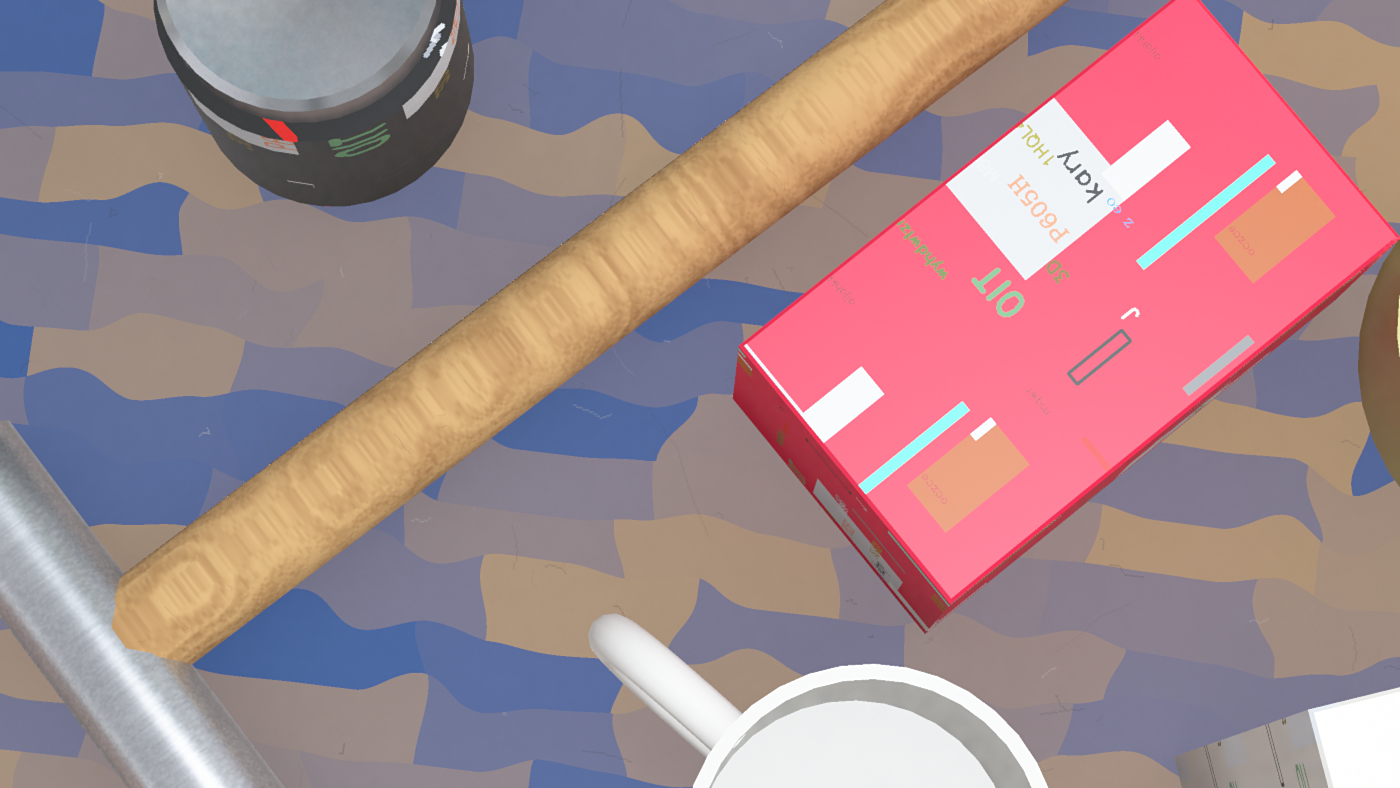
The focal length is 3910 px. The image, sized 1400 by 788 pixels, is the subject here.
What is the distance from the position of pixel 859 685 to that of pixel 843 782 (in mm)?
58

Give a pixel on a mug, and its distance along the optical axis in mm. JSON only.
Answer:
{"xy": [823, 724], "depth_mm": 859}

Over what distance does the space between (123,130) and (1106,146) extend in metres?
0.228

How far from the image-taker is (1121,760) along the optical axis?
0.862 meters

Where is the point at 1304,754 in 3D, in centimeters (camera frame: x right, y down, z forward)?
(10.7, 6.4, 69.4)

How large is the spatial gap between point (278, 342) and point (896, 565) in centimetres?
15.3

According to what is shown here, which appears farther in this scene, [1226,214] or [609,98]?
[609,98]

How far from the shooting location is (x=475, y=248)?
87.7cm

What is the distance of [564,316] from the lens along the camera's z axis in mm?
849

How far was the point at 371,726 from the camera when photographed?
862mm

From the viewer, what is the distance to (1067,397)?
31.15 inches

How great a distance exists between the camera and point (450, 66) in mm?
821

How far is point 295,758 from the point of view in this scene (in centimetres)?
86.1

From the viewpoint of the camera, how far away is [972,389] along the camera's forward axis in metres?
0.791

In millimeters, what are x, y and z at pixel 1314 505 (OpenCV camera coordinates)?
(137, 25, 870)

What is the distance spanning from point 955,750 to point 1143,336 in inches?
4.57
